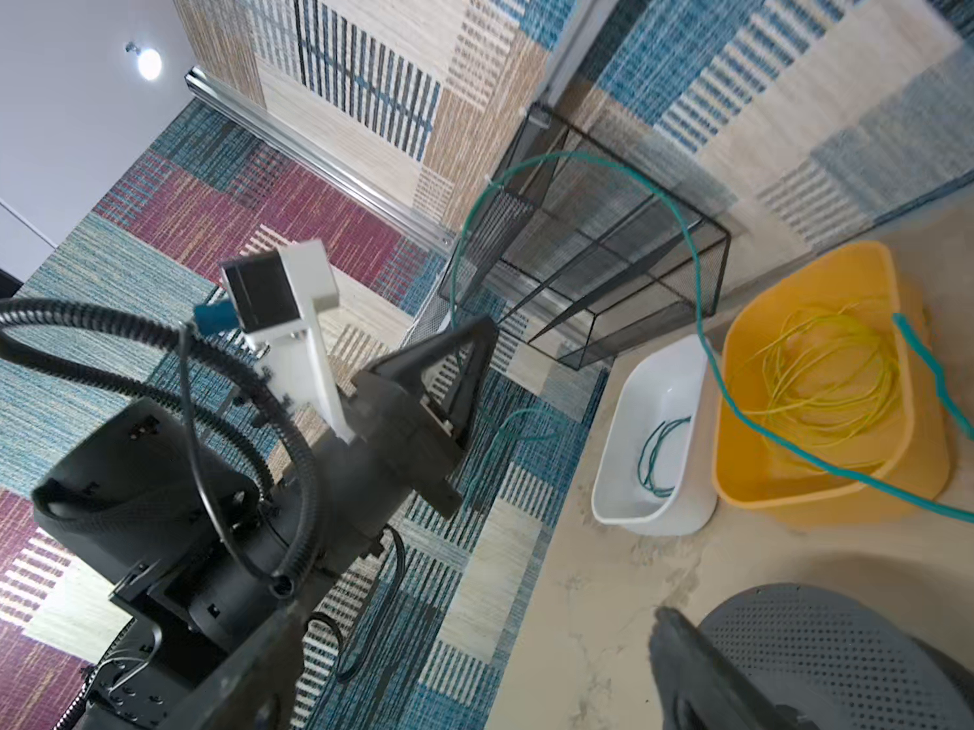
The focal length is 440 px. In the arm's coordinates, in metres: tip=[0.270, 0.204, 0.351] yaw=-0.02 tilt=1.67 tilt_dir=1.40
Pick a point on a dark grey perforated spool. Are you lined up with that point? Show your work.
Dark grey perforated spool: pixel (820, 653)
Where the gripper would land if lowered vertically: below the image
Gap right in the image ≈ -0.013 m
Gap up in the image ≈ 0.145 m
Image right, in the arm's axes = (cos(yaw), sin(yaw)) = (cos(-0.02), sin(-0.02)) = (1.000, -0.020)
Image up, in the arm's axes = (-sin(yaw), cos(yaw)) = (0.020, 1.000)
Move = gap right · image right + gap up · image up = -0.013 · (1.000, -0.020) + 0.145 · (0.020, 1.000) = (-0.010, 0.145) m
Goal = tip + move = (0.270, 0.204) + (-0.010, 0.145) = (0.260, 0.349) m
Length of the move = √((-0.010)² + 0.145²) = 0.145 m
Lined up (within 0.02 m)? 0.145 ≥ 0.02, so no
